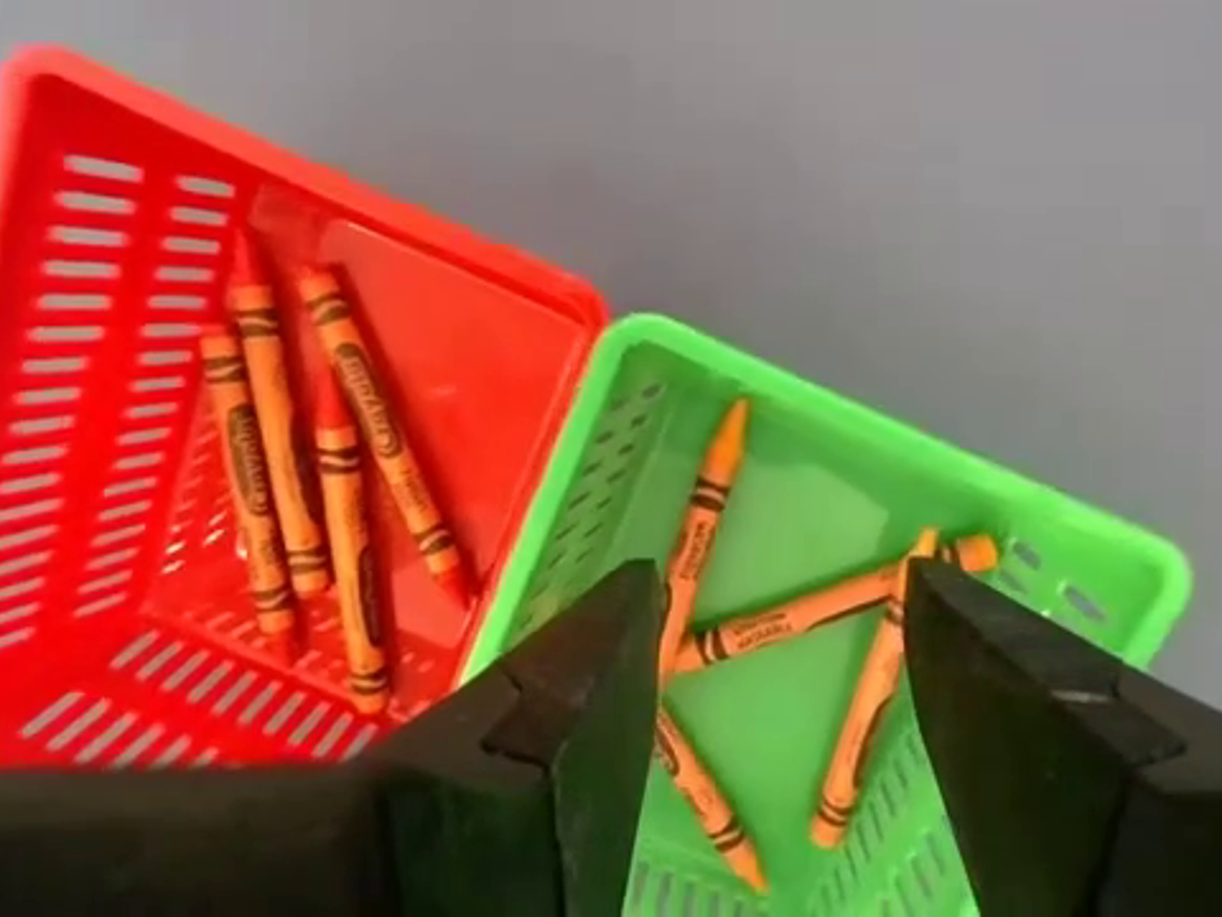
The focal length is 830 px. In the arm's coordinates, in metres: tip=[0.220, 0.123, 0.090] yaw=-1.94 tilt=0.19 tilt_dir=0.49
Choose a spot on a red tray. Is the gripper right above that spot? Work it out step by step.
Red tray: at (199, 436)
Spot straight below the gripper: (813, 442)
Offset right in the picture ≈ -0.157 m
Offset up in the picture ≈ -0.002 m
Picture right, in the arm's axes = (cos(yaw), sin(yaw)) = (cos(-1.94), sin(-1.94)) = (-0.361, -0.933)
Picture up, in the arm's axes = (-sin(yaw), cos(yaw)) = (0.933, -0.361)
Move = offset right * picture right + offset up * picture up = -0.157 * (-0.361, -0.933) + (-0.002) * (0.933, -0.361) = (0.055, 0.147) m
New position = tip + move = (0.220, 0.123) + (0.055, 0.147) = (0.275, 0.270) m
Distance to move = sqrt(0.055^2 + 0.147^2) = 0.157 m
Lined up (within 0.02 m)? 0.157 >= 0.02, so no
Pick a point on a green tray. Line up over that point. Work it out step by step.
Green tray: at (831, 497)
Spot straight below the gripper: (813, 442)
Offset right in the picture ≈ 0.004 m
Offset up in the picture ≈ -0.014 m
Picture right, in the arm's axes = (cos(yaw), sin(yaw)) = (cos(-1.94), sin(-1.94)) = (-0.361, -0.933)
Picture up, in the arm's axes = (-sin(yaw), cos(yaw)) = (0.933, -0.361)
Move = offset right * picture right + offset up * picture up = 0.004 * (-0.361, -0.933) + (-0.014) * (0.933, -0.361) = (-0.015, 0.001) m
New position = tip + move = (0.220, 0.123) + (-0.015, 0.001) = (0.205, 0.124) m
Distance to move = sqrt((-0.015)^2 + 0.001^2) = 0.015 m
Lined up to begin with (within 0.02 m)? 0.015 < 0.02, so yes
